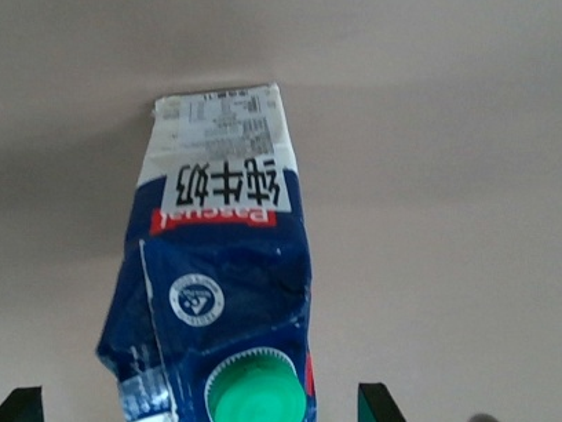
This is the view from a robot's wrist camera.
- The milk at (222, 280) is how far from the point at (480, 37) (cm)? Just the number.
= 24.0
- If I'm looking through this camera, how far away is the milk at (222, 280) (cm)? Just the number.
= 17.5
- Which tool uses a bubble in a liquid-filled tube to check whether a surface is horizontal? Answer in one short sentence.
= A spirit level does that.
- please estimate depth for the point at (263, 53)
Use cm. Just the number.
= 31.5
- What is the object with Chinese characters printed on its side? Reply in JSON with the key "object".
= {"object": "milk carton"}
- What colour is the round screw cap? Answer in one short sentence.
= The cap is green.
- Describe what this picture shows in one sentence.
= A blue and white milk carton with a green cap appears upside down against a plain pale surface, with dark gripper tips at the bottom edge of the view.
